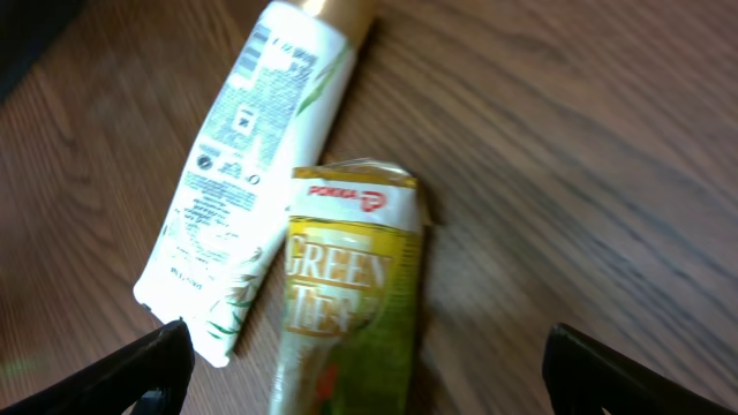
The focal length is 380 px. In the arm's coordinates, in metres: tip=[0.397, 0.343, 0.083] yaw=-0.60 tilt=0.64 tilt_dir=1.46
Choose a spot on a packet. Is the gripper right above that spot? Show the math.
Packet: pixel (354, 234)
Spot straight below the gripper: (417, 308)
Error right in the image ≈ -0.019 m
Error up in the image ≈ 0.029 m
Image right, in the arm's axes = (cos(yaw), sin(yaw)) = (cos(-0.60), sin(-0.60)) = (0.825, -0.565)
Image up, in the arm's axes = (-sin(yaw), cos(yaw)) = (0.565, 0.825)
Move = error right × image right + error up × image up = -0.019 × (0.825, -0.565) + 0.029 × (0.565, 0.825) = (0.001, 0.035) m
Goal = tip + move = (0.397, 0.343) + (0.001, 0.035) = (0.398, 0.378) m
Distance to move = √(0.001² + 0.035²) = 0.035 m
Lined up (within 0.02 m)? 0.035 ≥ 0.02, so no
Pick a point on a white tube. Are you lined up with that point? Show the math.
White tube: pixel (262, 134)
Spot straight below the gripper: (417, 308)
Error right in the image ≈ -0.074 m
Error up in the image ≈ 0.080 m
Image right, in the arm's axes = (cos(yaw), sin(yaw)) = (cos(-0.60), sin(-0.60)) = (0.825, -0.565)
Image up, in the arm's axes = (-sin(yaw), cos(yaw)) = (0.565, 0.825)
Move = error right × image right + error up × image up = -0.074 × (0.825, -0.565) + 0.080 × (0.565, 0.825) = (-0.016, 0.108) m
Goal = tip + move = (0.397, 0.343) + (-0.016, 0.108) = (0.381, 0.451) m
Distance to move = √((-0.016)² + 0.108²) = 0.109 m
Lined up (within 0.02 m)? 0.109 ≥ 0.02, so no
